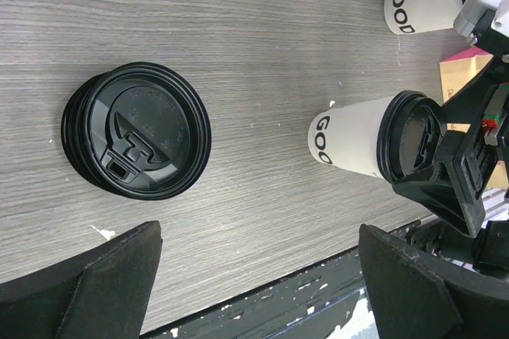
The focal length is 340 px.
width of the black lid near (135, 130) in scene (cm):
9.8
